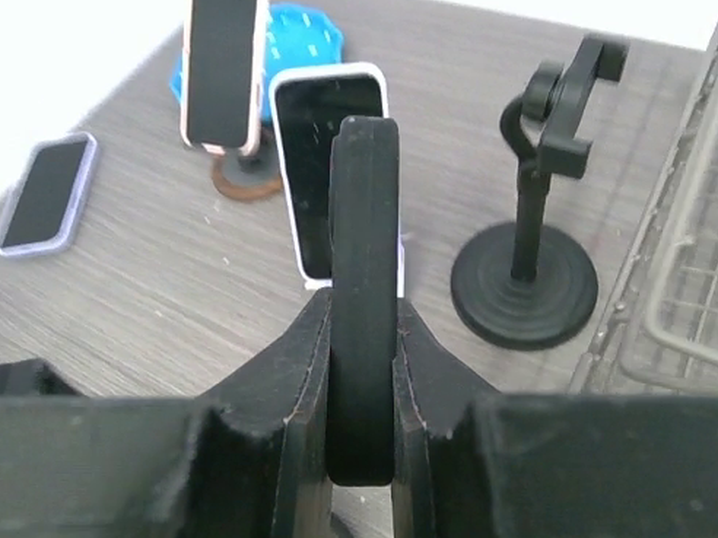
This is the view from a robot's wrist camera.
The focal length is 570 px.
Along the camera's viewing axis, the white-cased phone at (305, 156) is 15 inches out.
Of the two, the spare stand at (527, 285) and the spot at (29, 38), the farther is the spot at (29, 38).
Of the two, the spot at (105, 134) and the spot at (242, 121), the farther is the spot at (105, 134).
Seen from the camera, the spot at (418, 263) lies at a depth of 19 inches.
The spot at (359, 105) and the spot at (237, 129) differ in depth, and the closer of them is the spot at (359, 105).
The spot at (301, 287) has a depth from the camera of 19 inches.
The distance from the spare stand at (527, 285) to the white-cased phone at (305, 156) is 8 inches.
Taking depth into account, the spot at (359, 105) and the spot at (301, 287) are 7 inches apart.
